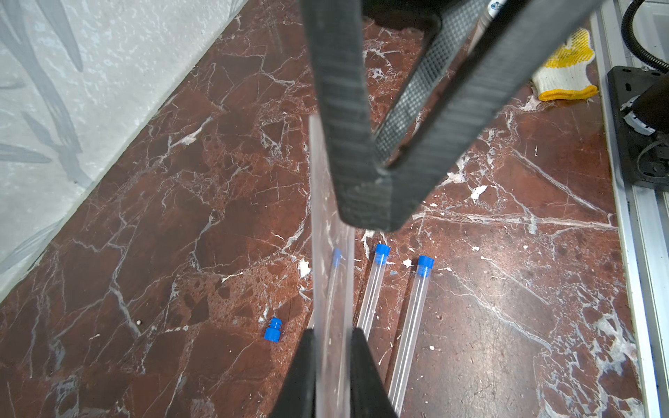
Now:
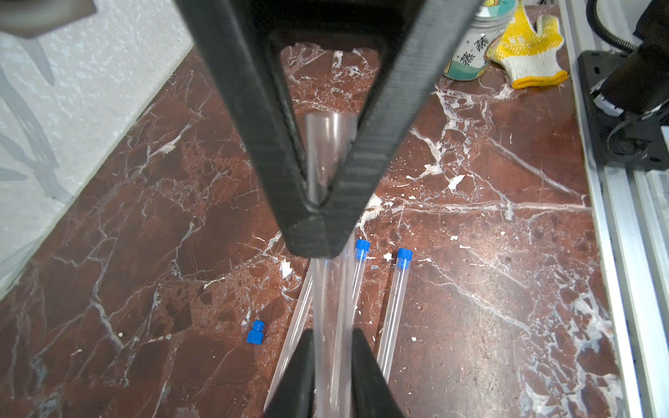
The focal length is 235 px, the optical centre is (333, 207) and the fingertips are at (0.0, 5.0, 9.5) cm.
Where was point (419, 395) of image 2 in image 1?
[436, 405]
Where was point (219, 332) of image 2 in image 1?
[236, 327]
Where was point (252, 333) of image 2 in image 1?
[269, 331]
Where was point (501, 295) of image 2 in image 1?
[522, 310]
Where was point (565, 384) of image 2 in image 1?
[586, 404]
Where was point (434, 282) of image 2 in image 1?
[454, 292]
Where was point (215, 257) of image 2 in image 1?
[234, 251]
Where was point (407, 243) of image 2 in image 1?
[427, 251]
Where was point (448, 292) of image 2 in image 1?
[468, 303]
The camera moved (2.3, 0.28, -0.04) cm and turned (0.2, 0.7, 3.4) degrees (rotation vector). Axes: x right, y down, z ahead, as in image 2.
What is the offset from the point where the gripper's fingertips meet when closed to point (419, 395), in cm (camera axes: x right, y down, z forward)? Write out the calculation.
Same point in image 1: (436, 405)
Lens distortion: small
Without the rotation = (436, 405) rotated by (-0.2, -0.7, -3.4) degrees = (444, 399)
Disparity in x = 444 - 419 = 25 px
Pixels from centre = 444 - 333 = 111 px
Depth = (focal length * move right - pixels from centre * move ahead) / disparity = (235 * 2.3 - 111 * (-0.04)) / 25 = (540.5 - (-4.44)) / 25 = 544.94 / 25 = 21.8 cm
Right of the camera ~ 7.9 cm
Down from the camera ~ 16.4 cm
From the fingertips = (right, down, depth) - fingertips = (7.9, 16.4, 21.8) - (0.0, 5.0, 9.5) = (7.9, 11.4, 12.3) cm
Between the fingers? no
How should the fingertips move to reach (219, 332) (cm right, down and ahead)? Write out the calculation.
Same point in image 1: (236, 327)
Lens distortion: small
Without the rotation = (236, 327) rotated by (-0.2, -0.7, -3.4) degrees = (240, 334)
Disparity in x = 240 - 219 = 21 px
Pixels from centre = 240 - 333 = -93 px
Depth = (focal length * move right - pixels from centre * move ahead) / disparity = (235 * 2.3 - (-93) * (-0.04)) / 21 = (540.5 - 3.72) / 21 = 536.78 / 21 = 25.6 cm
Right of the camera ~ -12.5 cm
Down from the camera ~ 12.9 cm
From the fingertips = (right, down, depth) - fingertips = (-12.5, 12.9, 25.6) - (0.0, 5.0, 9.5) = (-12.5, 7.9, 16.1) cm
Between the fingers? no
